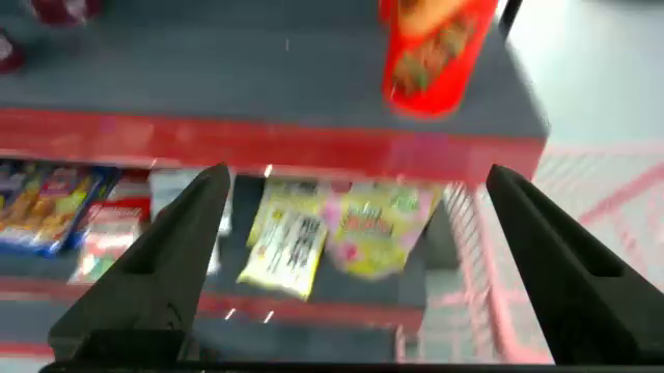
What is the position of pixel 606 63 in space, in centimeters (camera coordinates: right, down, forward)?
(159.6, -72.6, 198.2)

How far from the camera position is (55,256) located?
633 millimetres

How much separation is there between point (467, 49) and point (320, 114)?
0.354 ft

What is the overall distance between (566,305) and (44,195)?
2.861 ft

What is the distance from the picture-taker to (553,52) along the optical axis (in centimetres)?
204.6

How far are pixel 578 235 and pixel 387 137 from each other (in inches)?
6.87

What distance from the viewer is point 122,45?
328 mm

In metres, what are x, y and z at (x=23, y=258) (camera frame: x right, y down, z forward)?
(-0.568, 0.130, 0.632)

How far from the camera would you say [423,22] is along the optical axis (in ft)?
0.681

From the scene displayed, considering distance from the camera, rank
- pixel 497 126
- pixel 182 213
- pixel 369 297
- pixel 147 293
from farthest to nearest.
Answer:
pixel 369 297 → pixel 497 126 → pixel 182 213 → pixel 147 293

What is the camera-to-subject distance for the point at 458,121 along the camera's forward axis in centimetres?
25.6

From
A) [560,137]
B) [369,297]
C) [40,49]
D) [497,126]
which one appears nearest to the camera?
[497,126]

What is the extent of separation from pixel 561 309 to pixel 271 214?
59.9cm

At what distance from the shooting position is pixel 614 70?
1945 millimetres

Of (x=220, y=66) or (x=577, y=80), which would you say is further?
(x=577, y=80)

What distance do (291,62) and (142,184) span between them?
560 millimetres

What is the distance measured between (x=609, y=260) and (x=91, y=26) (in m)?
0.457

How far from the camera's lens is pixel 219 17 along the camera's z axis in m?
0.362

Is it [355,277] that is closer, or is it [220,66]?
[220,66]

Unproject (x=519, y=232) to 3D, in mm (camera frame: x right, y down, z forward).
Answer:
(57, 13, 103)

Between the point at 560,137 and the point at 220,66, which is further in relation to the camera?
the point at 560,137

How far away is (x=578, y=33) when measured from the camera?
6.981 ft

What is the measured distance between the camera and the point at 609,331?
69mm
